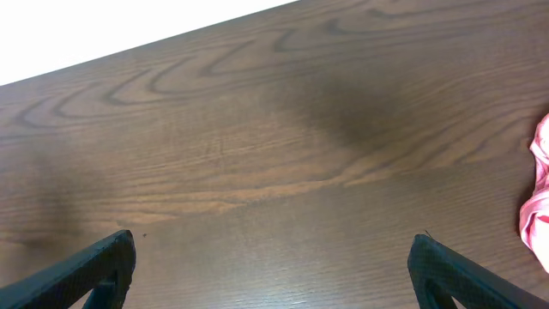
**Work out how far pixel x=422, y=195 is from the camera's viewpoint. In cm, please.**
35.6

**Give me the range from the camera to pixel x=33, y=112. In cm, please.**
54.5

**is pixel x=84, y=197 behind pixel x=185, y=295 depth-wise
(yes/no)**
Yes.

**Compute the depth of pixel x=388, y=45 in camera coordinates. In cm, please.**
43.7

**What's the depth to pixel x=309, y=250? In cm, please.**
36.3

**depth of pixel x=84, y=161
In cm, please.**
48.1

